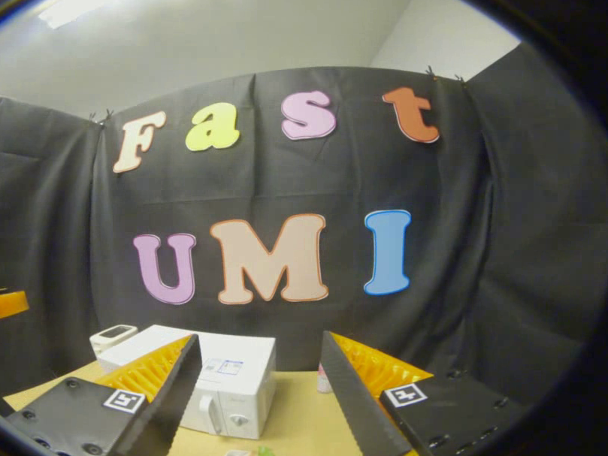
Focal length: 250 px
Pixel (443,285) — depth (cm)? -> About 74.7 cm.
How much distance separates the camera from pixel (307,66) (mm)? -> About 811 mm.
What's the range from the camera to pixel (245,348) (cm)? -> About 54.8 cm.
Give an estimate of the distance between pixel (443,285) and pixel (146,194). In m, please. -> About 1.175 m.
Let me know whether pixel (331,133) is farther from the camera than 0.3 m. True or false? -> True.
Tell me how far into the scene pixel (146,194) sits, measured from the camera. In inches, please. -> About 31.1 in.
